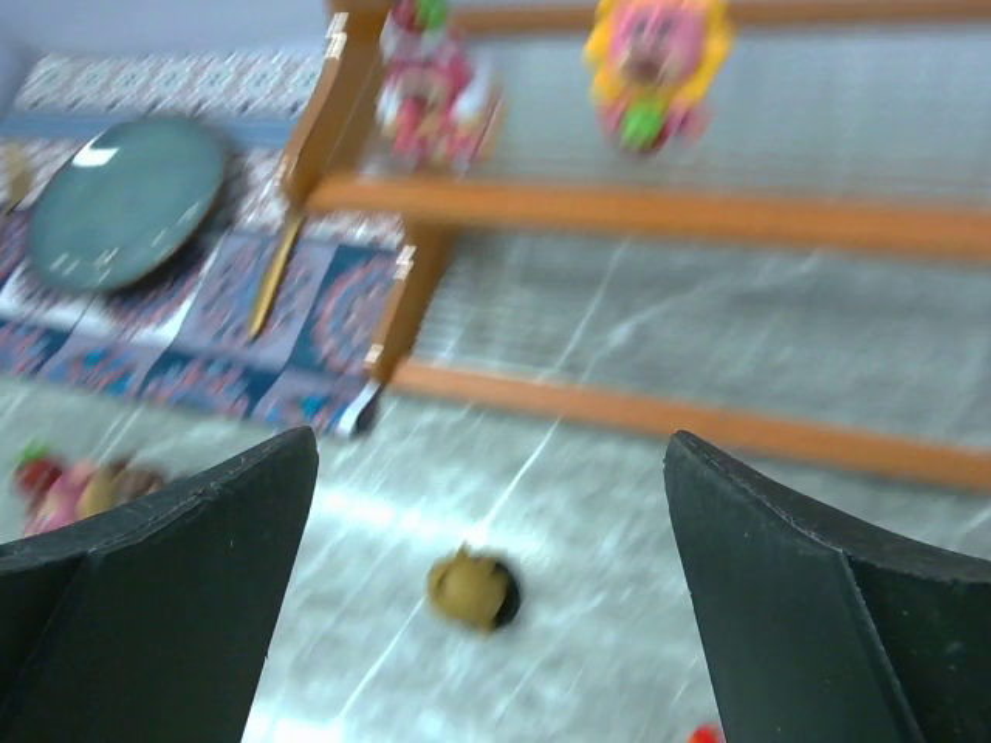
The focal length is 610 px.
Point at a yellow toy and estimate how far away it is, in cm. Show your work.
Position in the image: (655, 53)
Endpoints: (595, 76), (714, 76)
Size in the image = 714 - 595 = 119 px
Actual size ~ 4.8 cm
Depth = focal length * actual size / size in the image = 610 * 4.8 / 119 = 24.6 cm
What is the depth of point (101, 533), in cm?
8.5
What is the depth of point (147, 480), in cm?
38.8
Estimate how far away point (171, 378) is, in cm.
47.4
